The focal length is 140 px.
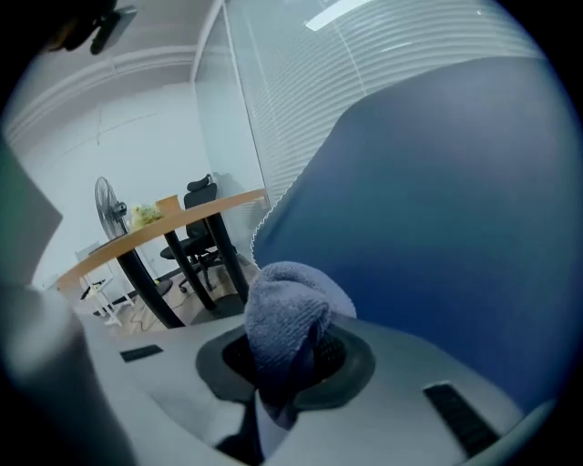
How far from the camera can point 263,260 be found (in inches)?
8.57

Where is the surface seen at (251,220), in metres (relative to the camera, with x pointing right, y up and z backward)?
(-0.305, 0.125, -1.018)

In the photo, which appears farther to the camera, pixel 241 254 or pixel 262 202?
pixel 241 254

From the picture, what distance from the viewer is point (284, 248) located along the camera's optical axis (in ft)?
0.617

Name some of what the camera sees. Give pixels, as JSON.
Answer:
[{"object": "cloth", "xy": [290, 314]}, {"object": "backrest", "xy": [437, 200]}]

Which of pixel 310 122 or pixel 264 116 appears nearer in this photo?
pixel 310 122

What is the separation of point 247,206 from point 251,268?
700 millimetres

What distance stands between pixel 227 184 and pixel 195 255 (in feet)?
2.618

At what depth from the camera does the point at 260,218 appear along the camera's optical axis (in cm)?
88.9

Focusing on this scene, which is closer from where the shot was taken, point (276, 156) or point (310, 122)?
point (310, 122)

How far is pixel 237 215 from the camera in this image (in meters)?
1.210

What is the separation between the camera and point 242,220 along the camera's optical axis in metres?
1.163

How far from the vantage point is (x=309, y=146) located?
395 millimetres

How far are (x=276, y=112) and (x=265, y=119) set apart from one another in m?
0.080

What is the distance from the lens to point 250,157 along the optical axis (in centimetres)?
66.9

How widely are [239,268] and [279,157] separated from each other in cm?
58.2

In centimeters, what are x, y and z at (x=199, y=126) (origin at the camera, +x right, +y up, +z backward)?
(-105.4, 127.7, -114.1)

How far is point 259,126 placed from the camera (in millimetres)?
520
